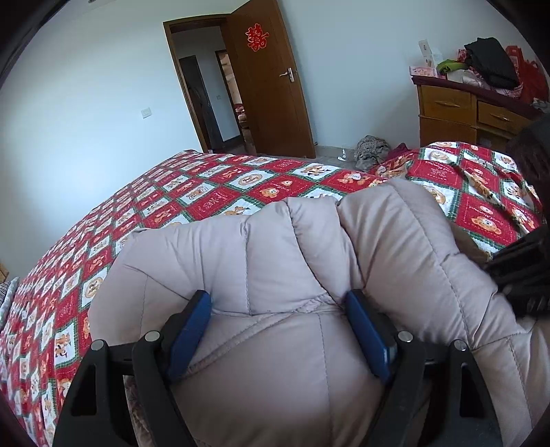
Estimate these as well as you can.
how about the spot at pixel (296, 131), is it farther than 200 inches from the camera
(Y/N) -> N
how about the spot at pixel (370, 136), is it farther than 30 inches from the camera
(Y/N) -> Y
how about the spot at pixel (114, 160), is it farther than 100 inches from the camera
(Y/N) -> N
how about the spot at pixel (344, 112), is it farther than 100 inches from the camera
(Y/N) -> N
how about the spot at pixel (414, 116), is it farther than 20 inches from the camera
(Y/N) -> Y
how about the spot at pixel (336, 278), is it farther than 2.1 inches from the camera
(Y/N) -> Y
